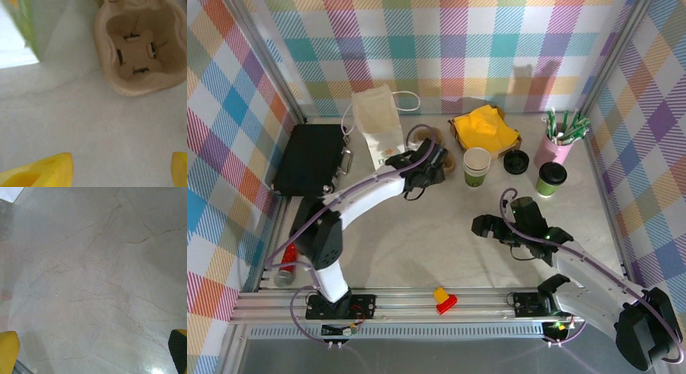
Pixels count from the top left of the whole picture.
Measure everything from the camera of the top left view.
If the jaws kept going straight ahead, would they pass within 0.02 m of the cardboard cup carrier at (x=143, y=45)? no
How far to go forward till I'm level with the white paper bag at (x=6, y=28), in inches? 2.8 in
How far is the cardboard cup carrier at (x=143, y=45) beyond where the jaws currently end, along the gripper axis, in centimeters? 16.3 cm
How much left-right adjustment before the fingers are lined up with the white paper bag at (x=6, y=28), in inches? left: 3.4 in
